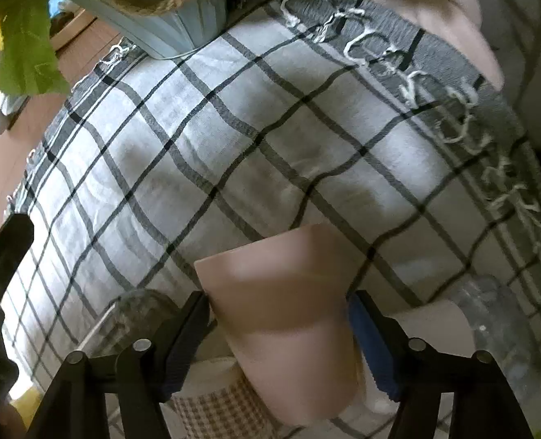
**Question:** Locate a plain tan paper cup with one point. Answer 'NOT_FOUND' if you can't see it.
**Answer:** (283,324)

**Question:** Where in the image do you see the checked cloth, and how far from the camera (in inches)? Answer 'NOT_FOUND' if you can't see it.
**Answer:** (210,141), 8 inches

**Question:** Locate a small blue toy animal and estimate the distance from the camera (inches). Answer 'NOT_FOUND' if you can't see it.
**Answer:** NOT_FOUND

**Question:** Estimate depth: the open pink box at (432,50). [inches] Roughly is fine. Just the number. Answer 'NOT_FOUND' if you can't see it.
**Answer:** NOT_FOUND

